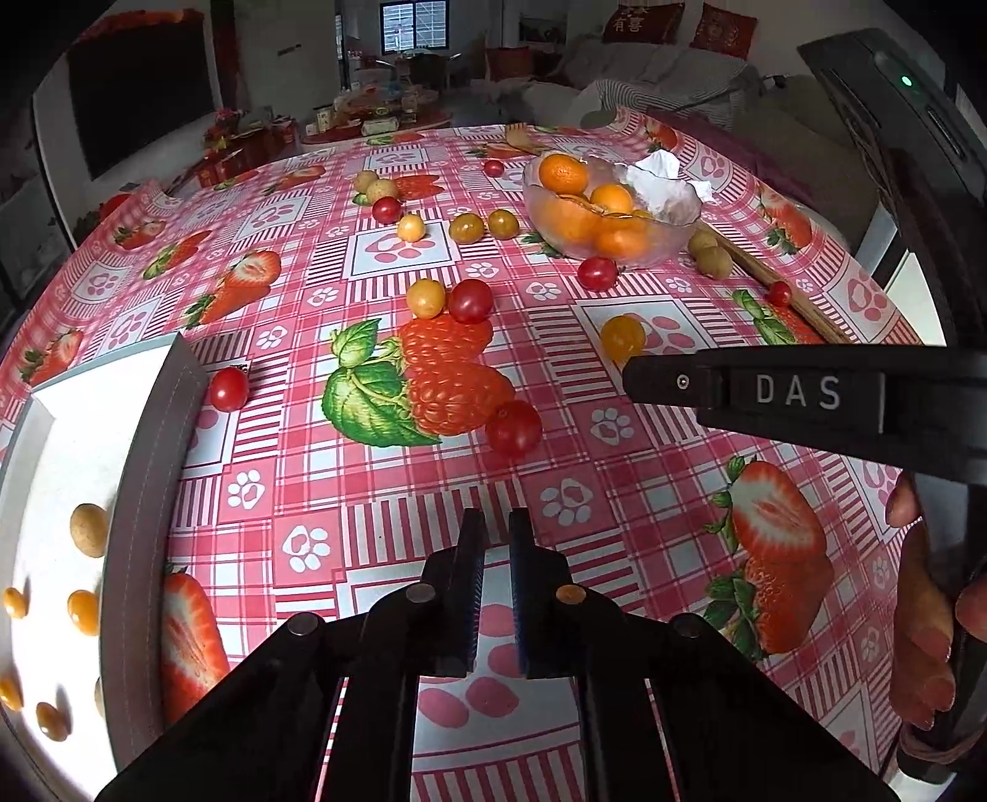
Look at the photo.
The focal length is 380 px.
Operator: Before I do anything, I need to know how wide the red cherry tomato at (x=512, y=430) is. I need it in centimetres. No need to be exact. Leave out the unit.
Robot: 2
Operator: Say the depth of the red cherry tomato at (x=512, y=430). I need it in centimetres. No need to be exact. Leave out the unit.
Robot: 14
